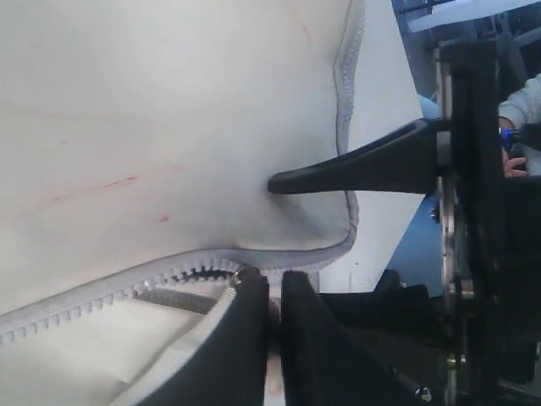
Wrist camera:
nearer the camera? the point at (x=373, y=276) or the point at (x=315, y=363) the point at (x=315, y=363)
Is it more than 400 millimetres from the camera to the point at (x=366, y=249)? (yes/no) yes
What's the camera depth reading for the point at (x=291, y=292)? 103 millimetres
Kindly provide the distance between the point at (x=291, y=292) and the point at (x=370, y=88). 456 millimetres
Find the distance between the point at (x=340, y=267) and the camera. 477 millimetres
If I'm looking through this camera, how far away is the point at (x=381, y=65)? 533 millimetres
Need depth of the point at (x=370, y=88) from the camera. 514 millimetres
